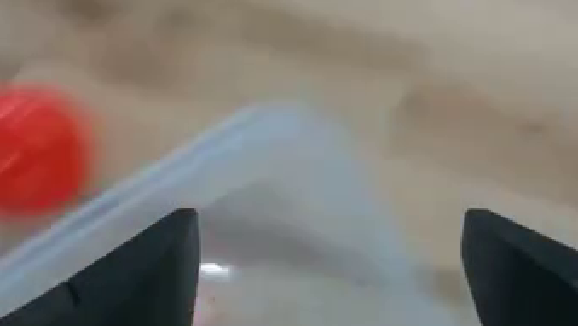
Can you tell if the point at 23,168 is more than 60 centimetres away from the camera?
No.
What is the depth value of the point at 304,314? Tell me briefly.
Looks like 26.1 centimetres.
Estimate the true distance between the point at 130,122 and the point at 304,314. Tell me briefly.
11.9 centimetres
In the actual world, the point at 369,275 is how far from the point at 113,239? Answer in a sentence.
I get 11.9 centimetres.
The point at 130,122 closer than 10 centimetres to the lens?
No.
What distance separates the point at 166,45 from the camera? Tell me briefly.
25.3 centimetres.
Next, the distance between the point at 166,45 and the point at 23,168. Tell me briefly.
Roughly 8.4 centimetres.
Tell me how far into the scene the point at 219,132 sits, measured from the camera. Answer in a sentence.
The camera is 25.6 centimetres from the point at 219,132.
